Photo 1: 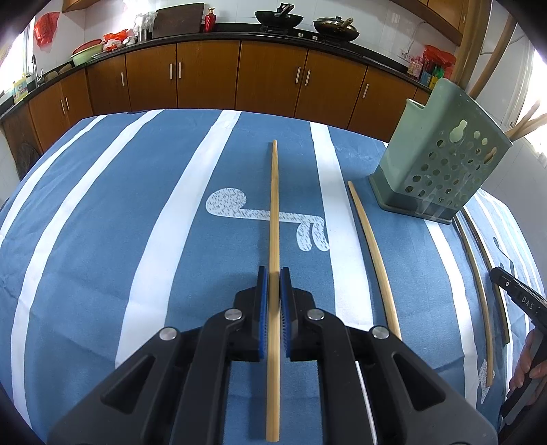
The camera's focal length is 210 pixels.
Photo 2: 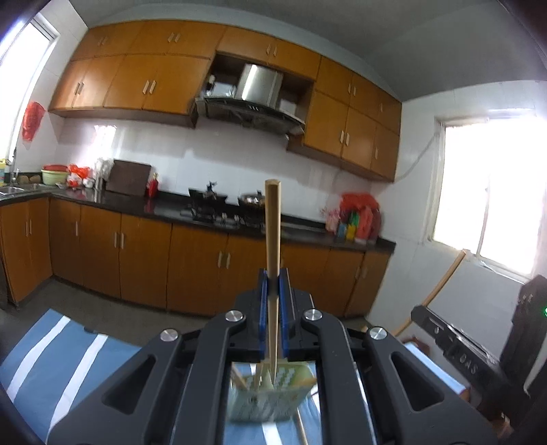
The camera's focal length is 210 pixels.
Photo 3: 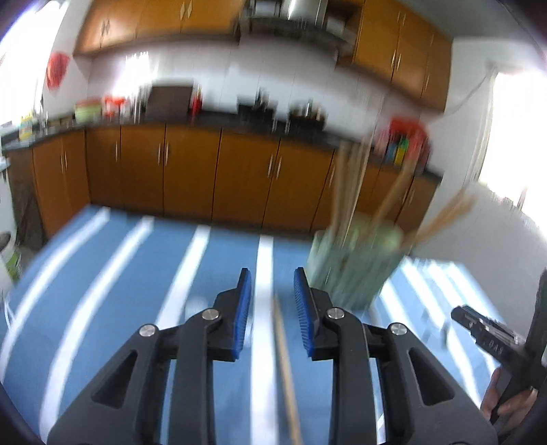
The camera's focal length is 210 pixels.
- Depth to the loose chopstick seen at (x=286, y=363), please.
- approx. 22.7 cm
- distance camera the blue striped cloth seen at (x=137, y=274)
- approx. 28.9 cm
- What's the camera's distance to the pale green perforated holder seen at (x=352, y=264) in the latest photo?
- approx. 24.9 cm
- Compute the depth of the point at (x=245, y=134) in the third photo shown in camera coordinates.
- approx. 122.6 cm
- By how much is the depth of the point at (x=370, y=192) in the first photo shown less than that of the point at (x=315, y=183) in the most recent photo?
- 123.2 cm
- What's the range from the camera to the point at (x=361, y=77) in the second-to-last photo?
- approx. 161.0 cm
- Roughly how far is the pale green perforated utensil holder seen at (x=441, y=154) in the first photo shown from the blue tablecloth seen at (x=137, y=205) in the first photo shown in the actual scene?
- approx. 26.8 cm
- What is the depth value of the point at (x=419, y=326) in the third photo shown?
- approx. 30.4 cm
